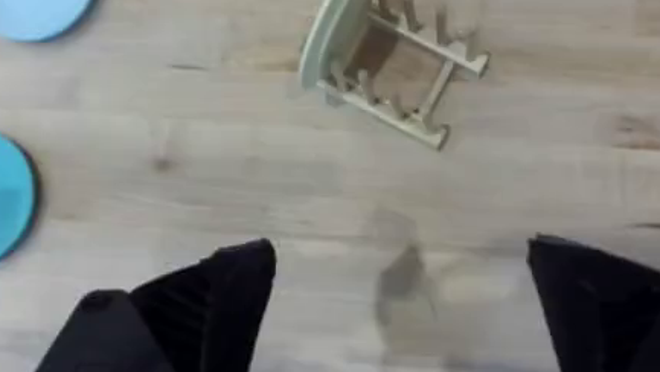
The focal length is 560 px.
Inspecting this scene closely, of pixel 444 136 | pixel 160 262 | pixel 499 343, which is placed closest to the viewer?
pixel 499 343

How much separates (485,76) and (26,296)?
0.416 m

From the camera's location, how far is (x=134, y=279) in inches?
18.66

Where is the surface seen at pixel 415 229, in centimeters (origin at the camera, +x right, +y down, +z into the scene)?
(6.7, 3.4, 43.3)

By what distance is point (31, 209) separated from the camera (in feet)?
1.619

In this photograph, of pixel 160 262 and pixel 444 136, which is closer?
pixel 444 136

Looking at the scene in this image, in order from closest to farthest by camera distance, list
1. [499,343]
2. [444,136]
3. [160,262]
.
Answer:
[499,343]
[444,136]
[160,262]

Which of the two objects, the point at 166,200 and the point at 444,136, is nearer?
the point at 444,136

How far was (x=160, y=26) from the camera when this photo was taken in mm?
502

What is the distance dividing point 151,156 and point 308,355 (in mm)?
210

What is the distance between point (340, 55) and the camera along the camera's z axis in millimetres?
421

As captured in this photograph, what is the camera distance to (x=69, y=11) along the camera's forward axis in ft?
1.686

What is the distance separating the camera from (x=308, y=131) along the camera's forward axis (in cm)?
46.2

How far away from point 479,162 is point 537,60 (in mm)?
94

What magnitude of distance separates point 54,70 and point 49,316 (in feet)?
0.684

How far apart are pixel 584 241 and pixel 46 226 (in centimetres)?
43.7

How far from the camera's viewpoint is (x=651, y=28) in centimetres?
41.8

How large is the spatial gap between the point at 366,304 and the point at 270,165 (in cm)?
13.7

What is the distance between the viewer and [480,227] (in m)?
0.422

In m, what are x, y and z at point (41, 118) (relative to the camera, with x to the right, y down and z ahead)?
(-0.243, -0.057, 0.512)

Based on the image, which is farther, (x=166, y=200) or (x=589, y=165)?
(x=166, y=200)

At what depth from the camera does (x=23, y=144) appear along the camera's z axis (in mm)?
511

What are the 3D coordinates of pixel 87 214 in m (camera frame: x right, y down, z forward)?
(-0.199, 0.024, 0.490)
